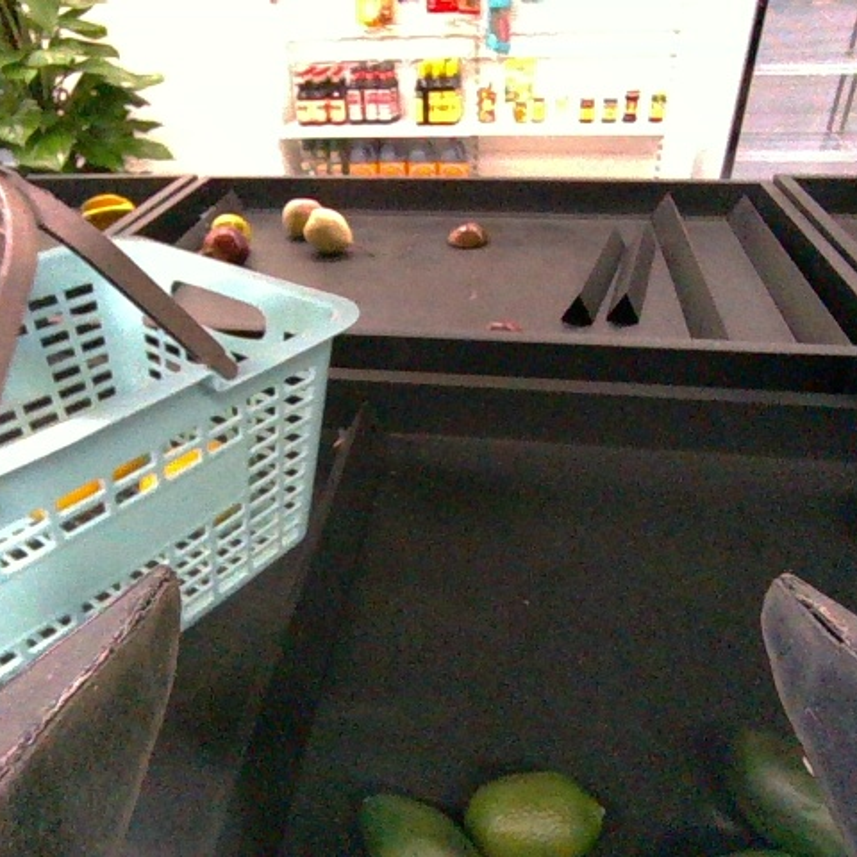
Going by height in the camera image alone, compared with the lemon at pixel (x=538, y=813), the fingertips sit higher.
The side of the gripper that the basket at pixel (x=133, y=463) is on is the left.
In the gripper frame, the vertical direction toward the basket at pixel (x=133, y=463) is down.
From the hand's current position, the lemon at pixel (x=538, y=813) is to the right.
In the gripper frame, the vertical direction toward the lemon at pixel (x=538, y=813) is down.
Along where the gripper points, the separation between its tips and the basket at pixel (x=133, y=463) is 24.5 cm.
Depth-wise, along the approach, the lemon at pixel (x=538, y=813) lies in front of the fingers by 18.5 cm.
